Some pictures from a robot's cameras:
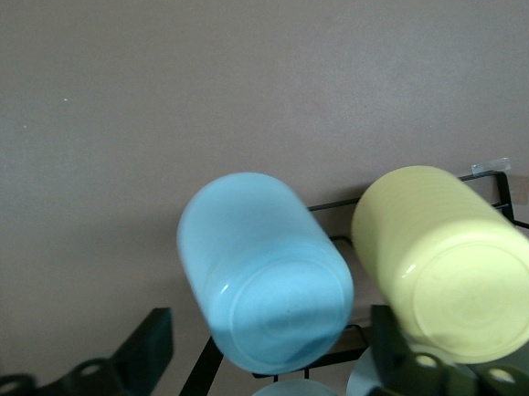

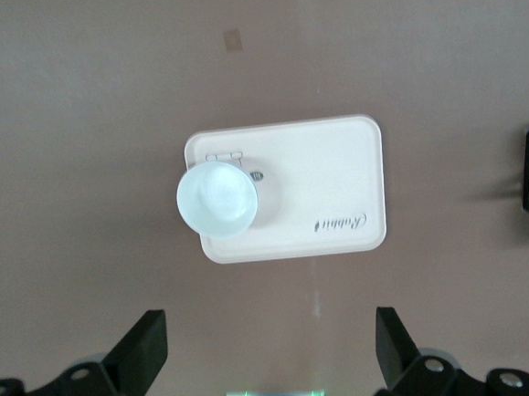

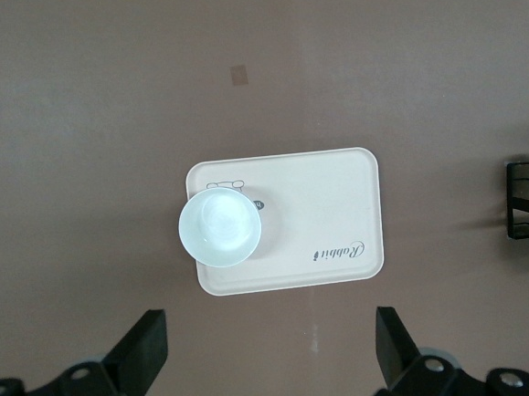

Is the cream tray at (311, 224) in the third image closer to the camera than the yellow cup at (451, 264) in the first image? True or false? false
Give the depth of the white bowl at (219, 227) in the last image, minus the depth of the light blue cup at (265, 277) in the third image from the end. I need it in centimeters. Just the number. 42.6
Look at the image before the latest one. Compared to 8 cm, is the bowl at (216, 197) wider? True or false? true
